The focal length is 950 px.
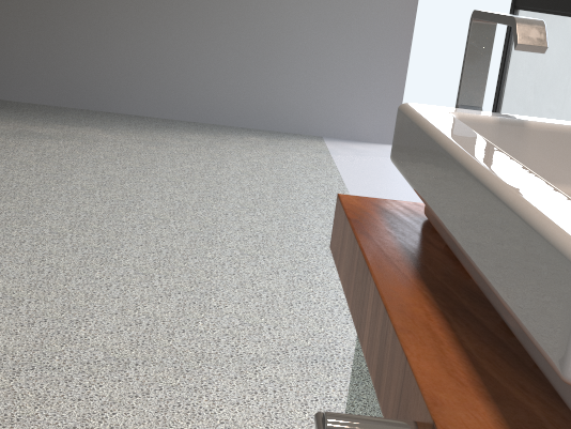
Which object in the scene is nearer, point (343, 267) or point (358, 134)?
point (343, 267)

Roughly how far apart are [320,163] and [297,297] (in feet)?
7.77

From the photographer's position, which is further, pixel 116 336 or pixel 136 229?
pixel 136 229

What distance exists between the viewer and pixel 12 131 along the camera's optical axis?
5.17 meters

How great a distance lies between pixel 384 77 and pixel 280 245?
111 inches

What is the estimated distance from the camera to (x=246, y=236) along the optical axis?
371 cm

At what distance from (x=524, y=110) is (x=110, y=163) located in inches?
78.4

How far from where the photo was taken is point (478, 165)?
90 cm

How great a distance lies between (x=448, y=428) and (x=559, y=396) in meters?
0.13

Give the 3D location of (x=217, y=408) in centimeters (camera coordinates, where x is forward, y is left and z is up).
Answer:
(225, 16, -46)

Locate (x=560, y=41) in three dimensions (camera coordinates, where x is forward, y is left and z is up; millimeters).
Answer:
(4160, -1189, 751)

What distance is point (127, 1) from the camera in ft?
19.7

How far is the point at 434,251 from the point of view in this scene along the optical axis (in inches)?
45.1

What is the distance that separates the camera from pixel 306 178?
4.94 metres

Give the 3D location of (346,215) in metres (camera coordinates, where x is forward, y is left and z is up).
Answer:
(1.27, -0.08, 0.00)

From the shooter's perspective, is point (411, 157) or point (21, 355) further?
point (21, 355)

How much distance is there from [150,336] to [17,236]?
95 centimetres

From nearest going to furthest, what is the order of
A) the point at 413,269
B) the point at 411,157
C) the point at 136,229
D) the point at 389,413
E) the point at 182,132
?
the point at 389,413, the point at 413,269, the point at 411,157, the point at 136,229, the point at 182,132

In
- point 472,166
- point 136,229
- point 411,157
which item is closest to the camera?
point 472,166

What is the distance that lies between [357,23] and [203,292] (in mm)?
3513

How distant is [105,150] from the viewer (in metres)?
4.98

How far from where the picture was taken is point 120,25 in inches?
238

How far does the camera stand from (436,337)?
34.0 inches
